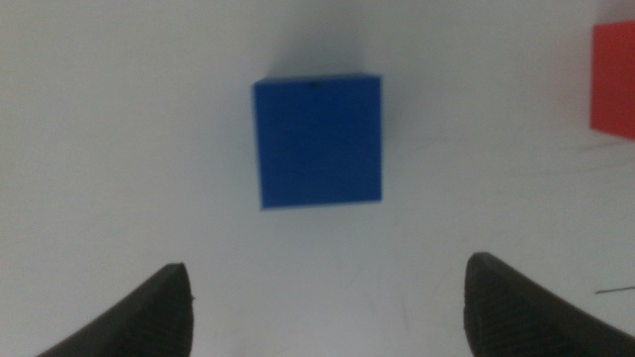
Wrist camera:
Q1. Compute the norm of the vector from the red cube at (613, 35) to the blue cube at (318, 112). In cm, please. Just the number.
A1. 14.2

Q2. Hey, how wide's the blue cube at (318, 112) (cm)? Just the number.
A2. 4.8

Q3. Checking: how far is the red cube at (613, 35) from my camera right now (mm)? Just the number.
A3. 203

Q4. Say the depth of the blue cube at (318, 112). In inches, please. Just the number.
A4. 6.8

